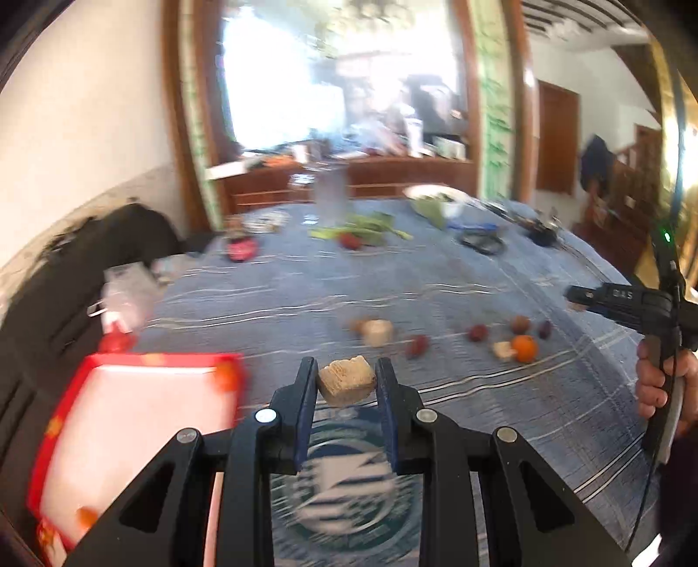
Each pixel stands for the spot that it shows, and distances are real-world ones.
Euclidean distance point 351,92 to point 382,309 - 116.3cm
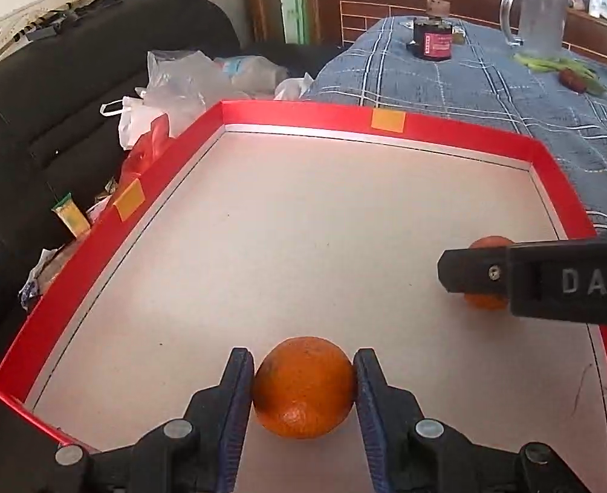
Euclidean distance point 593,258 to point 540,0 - 59.0cm
